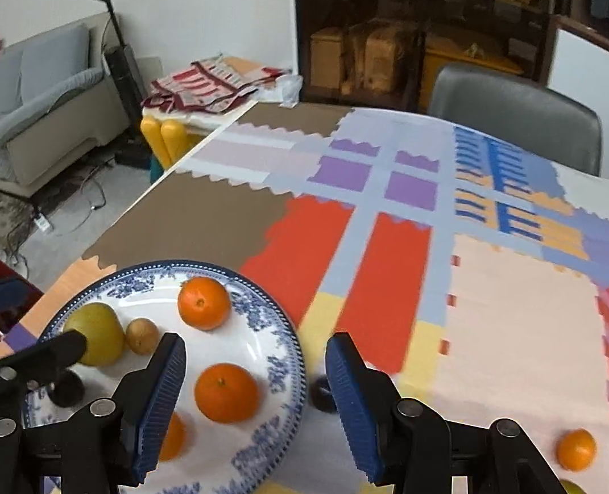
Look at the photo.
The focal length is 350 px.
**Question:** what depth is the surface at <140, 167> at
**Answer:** 1.783m.

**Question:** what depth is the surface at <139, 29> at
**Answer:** 1.488m.

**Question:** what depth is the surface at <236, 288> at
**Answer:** 0.279m.

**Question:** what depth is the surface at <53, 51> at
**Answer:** 1.481m.

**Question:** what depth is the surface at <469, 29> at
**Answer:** 0.926m.

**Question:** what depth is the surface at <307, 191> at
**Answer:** 0.396m.

